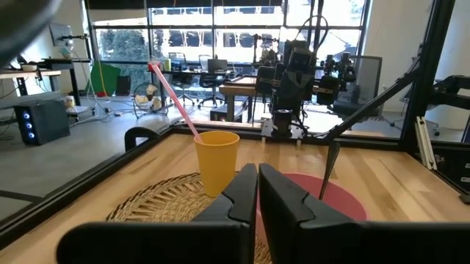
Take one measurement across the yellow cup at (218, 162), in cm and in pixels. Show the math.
Physical span ≈ 6.3 cm
Edges: (199, 166), (235, 160)
Apparent span = √((235 − 199)² + (166 − 160)²) = 36 px
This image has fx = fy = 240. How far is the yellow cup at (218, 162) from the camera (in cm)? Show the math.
Distance from the camera = focal length × physical span ÷ apparent span = 240 × 6.3 ÷ 36 = 42.0 cm
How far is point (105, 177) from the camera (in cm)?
49.6
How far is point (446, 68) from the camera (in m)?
3.577
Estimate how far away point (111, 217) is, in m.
0.372
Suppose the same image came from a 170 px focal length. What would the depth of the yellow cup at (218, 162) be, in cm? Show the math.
Distance from the camera = focal length × physical span ÷ apparent span = 170 × 6.3 ÷ 36 = 29.8 cm
